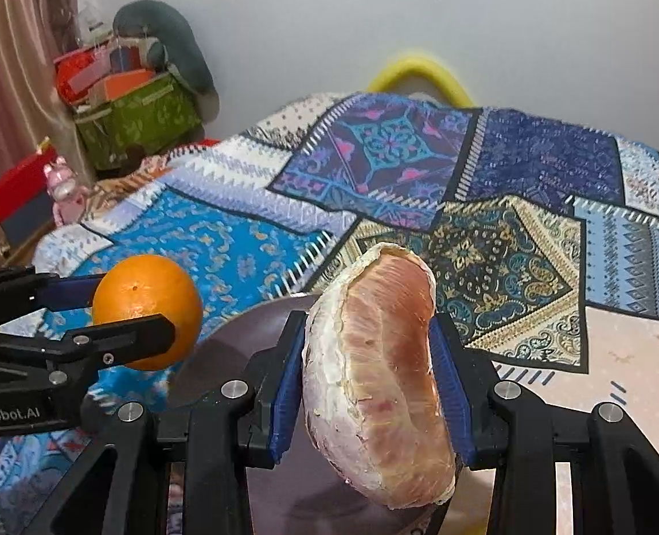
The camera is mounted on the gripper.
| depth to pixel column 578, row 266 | 27 centimetres. |
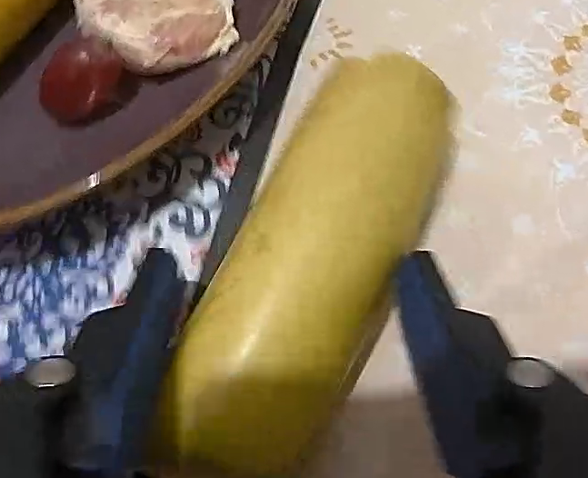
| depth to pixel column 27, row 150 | 15 centimetres. |
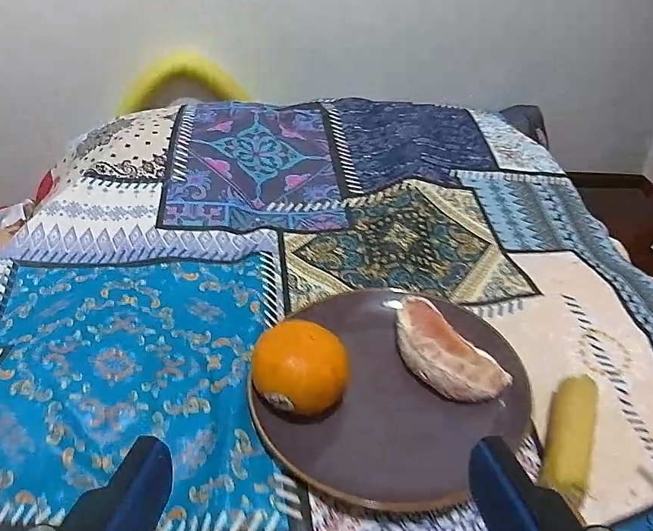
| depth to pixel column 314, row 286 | 41 centimetres. |
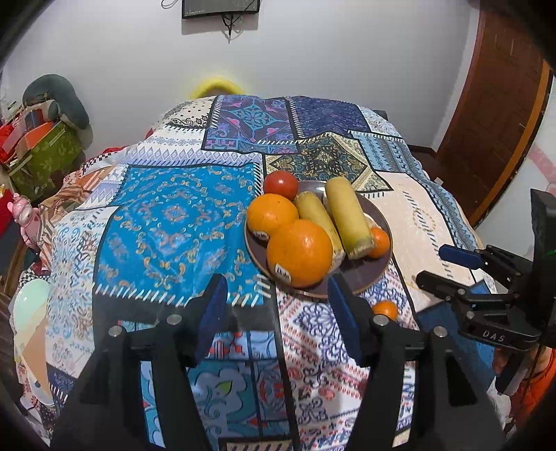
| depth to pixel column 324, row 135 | 43 centimetres. |
